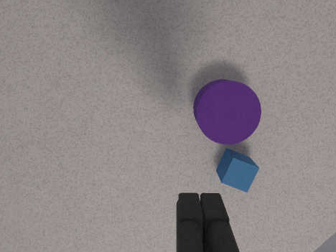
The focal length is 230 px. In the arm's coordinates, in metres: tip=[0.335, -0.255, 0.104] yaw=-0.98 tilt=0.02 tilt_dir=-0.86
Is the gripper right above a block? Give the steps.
Block: at (237, 170)
Going straight down, the gripper lands at: (185, 148)
Offset right in the image ≈ 0.041 m
Offset up in the image ≈ -0.011 m
Image right, in the arm's axes = (cos(yaw), sin(yaw)) = (cos(-0.98), sin(-0.98)) = (0.557, -0.830)
Image up, in the arm's axes = (-sin(yaw), cos(yaw)) = (0.830, 0.557)
Move = offset right · image right + offset up · image up = 0.041 · (0.557, -0.830) + (-0.011) · (0.830, 0.557) = (0.014, -0.040) m
New position = tip + move = (0.335, -0.255) + (0.014, -0.040) = (0.349, -0.295) m
Length of the move = √(0.014² + (-0.040)²) = 0.042 m
Lined up (within 0.02 m)? 0.042 ≥ 0.02, so no
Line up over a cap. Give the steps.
Cap: at (227, 111)
Going straight down, the gripper lands at: (185, 148)
Offset right in the image ≈ 0.031 m
Offset up in the image ≈ 0.038 m
Image right, in the arm's axes = (cos(yaw), sin(yaw)) = (cos(-0.98), sin(-0.98)) = (0.557, -0.830)
Image up, in the arm's axes = (-sin(yaw), cos(yaw)) = (0.830, 0.557)
Move = offset right · image right + offset up · image up = 0.031 · (0.557, -0.830) + 0.038 · (0.830, 0.557) = (0.049, -0.005) m
New position = tip + move = (0.335, -0.255) + (0.049, -0.005) = (0.384, -0.260) m
Length of the move = √(0.049² + (-0.005)²) = 0.049 m
Already lined up (within 0.02 m)? 0.049 ≥ 0.02, so no
